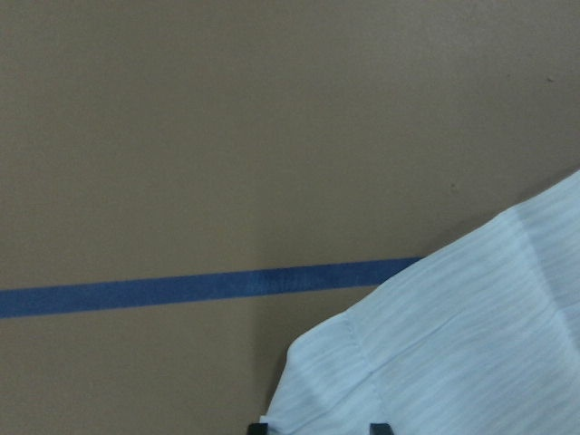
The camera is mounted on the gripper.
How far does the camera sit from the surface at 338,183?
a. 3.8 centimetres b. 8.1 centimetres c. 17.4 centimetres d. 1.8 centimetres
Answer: c.
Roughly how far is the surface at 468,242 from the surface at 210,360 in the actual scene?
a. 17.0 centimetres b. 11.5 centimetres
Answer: b.
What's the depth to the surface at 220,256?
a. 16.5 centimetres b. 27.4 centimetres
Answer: a.
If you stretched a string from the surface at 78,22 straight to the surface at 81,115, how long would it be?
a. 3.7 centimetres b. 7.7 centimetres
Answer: a.
